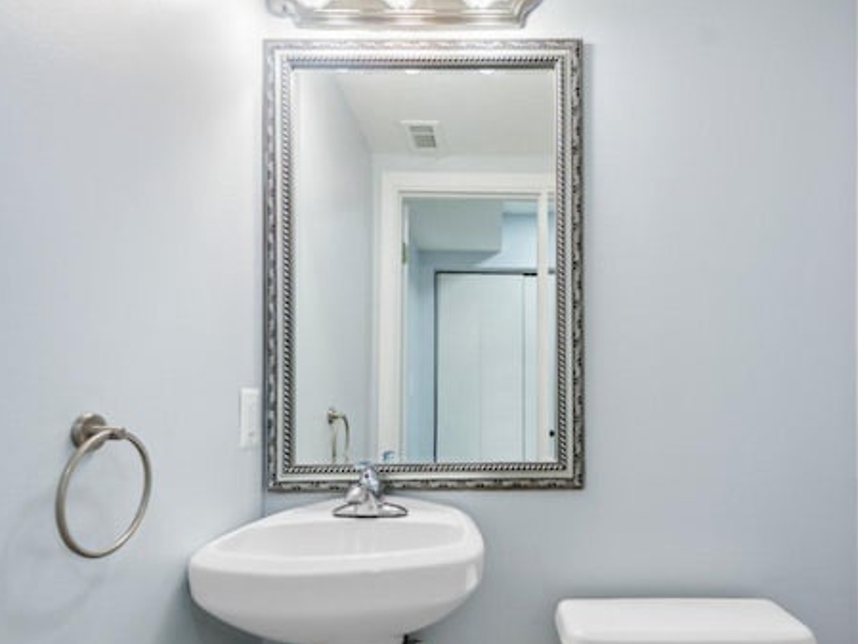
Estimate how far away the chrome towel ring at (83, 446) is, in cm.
75.0
